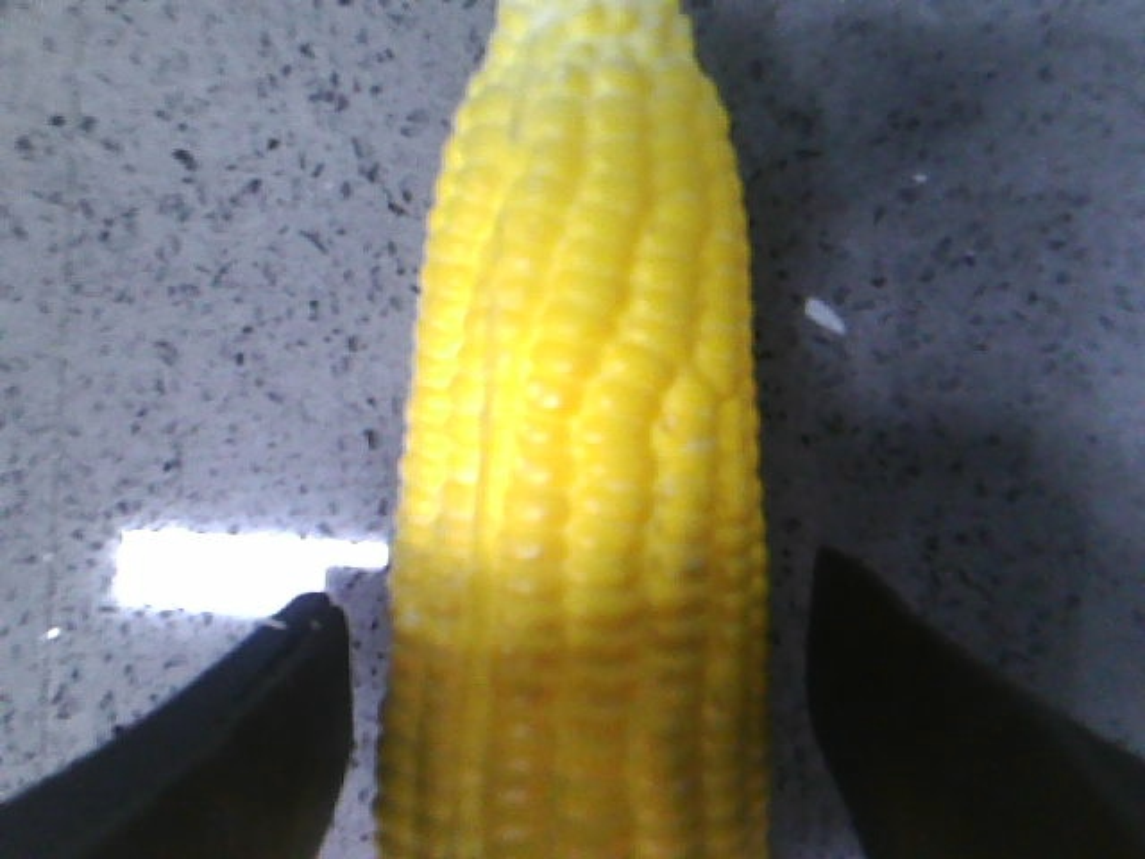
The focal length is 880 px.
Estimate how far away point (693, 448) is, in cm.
10.3
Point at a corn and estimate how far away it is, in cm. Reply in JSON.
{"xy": [575, 711], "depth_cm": 9.7}
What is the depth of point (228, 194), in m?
0.147
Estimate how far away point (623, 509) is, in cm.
10.0
